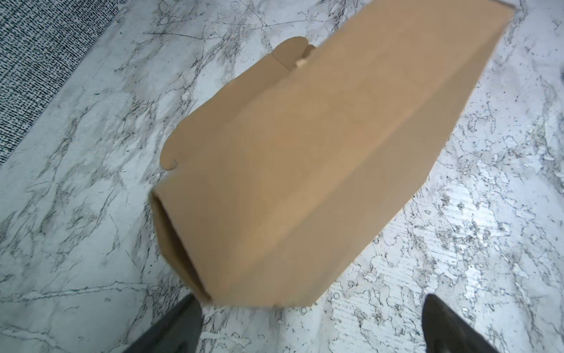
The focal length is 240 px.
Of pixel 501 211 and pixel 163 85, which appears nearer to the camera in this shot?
pixel 501 211

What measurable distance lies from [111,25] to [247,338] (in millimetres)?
484

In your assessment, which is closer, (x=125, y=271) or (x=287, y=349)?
(x=287, y=349)

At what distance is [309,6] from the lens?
0.346m

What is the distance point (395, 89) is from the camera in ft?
0.258

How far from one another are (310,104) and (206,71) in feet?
0.989

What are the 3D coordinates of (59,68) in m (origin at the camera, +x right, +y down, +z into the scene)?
(-0.345, -0.158, 0.413)

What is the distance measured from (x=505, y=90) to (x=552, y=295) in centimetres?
19.3

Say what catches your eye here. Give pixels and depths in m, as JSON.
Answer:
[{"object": "box", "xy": [325, 159], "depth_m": 0.074}]

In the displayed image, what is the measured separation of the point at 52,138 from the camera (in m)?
0.350

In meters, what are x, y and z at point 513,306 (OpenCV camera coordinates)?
(0.187, 0.098, 0.174)

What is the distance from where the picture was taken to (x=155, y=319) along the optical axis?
0.236m

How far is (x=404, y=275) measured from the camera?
200mm

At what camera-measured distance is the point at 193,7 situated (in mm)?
396

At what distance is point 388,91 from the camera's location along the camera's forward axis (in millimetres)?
79

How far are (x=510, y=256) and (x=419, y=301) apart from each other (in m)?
0.087

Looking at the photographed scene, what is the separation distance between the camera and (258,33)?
0.346 m

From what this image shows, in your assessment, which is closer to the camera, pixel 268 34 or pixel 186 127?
pixel 186 127
